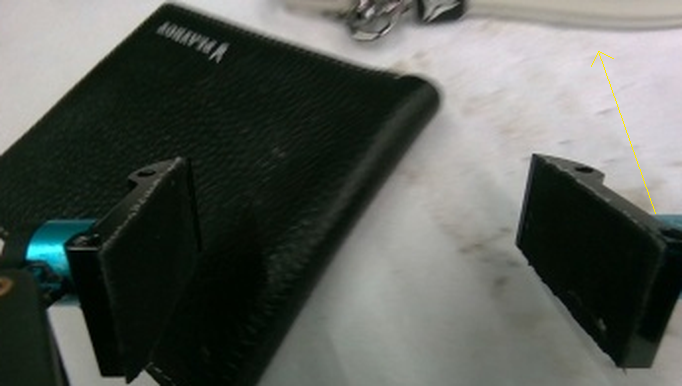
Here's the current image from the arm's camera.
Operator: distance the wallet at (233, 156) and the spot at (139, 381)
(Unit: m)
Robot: 0.062
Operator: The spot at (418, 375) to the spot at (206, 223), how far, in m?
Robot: 0.060
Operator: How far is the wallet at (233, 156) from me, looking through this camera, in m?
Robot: 0.116
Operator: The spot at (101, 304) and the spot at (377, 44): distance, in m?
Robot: 0.122
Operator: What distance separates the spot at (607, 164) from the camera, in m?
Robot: 0.112
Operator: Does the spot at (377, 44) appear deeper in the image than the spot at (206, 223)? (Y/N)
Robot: Y
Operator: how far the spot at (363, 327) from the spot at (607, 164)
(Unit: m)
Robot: 0.075
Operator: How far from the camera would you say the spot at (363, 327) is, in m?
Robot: 0.102
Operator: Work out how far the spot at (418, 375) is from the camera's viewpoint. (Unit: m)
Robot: 0.095
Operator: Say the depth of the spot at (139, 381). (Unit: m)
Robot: 0.104
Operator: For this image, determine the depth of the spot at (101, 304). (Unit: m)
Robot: 0.053
